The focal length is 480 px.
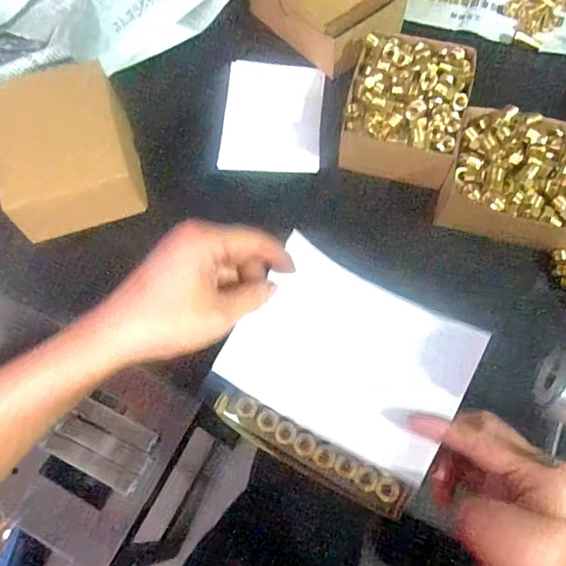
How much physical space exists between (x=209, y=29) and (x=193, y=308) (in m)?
0.457

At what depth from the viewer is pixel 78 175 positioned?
46.7cm

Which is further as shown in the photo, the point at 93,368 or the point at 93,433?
the point at 93,433

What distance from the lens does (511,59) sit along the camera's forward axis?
59.6 cm

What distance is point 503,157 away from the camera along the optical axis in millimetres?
449

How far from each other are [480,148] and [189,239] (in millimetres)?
323

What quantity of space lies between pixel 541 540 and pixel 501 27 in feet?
1.958

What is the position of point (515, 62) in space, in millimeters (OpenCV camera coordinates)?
(286, -271, 595)

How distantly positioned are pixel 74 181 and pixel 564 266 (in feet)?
1.558

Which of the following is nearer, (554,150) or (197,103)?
(554,150)

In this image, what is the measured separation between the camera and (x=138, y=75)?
587mm

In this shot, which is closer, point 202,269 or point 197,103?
point 202,269

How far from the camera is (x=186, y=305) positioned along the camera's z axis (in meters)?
0.281

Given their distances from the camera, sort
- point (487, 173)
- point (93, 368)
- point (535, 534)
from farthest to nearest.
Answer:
point (487, 173)
point (93, 368)
point (535, 534)

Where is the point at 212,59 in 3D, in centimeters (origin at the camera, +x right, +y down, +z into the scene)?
(-8.8, -28.2, 61.0)

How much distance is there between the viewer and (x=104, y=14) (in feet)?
1.788

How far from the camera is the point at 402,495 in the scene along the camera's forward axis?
0.352 meters

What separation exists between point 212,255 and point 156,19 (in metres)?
0.421

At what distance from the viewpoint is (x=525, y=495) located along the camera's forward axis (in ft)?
0.823

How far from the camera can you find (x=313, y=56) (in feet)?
1.916

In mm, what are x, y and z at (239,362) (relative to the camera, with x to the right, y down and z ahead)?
(-28, 52, 314)

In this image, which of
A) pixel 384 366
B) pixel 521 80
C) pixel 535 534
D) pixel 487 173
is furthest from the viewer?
pixel 521 80

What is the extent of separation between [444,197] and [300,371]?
0.942ft
